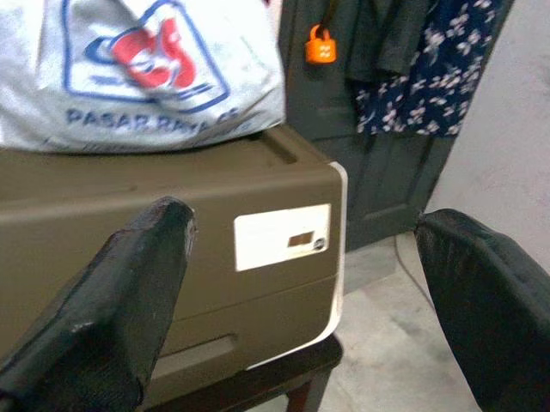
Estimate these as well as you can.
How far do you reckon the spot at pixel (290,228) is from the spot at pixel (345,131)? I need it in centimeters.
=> It's about 72.6 cm.
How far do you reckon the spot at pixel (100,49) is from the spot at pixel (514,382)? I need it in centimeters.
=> It's about 37.5 cm.
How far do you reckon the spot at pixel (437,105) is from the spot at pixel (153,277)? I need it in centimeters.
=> It's about 108.9 cm.
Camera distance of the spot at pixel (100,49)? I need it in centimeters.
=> Its depth is about 32.4 cm.
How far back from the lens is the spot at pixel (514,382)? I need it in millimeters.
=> I'd estimate 64 mm.
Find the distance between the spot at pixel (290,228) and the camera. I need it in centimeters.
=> The depth is 33.3 cm.
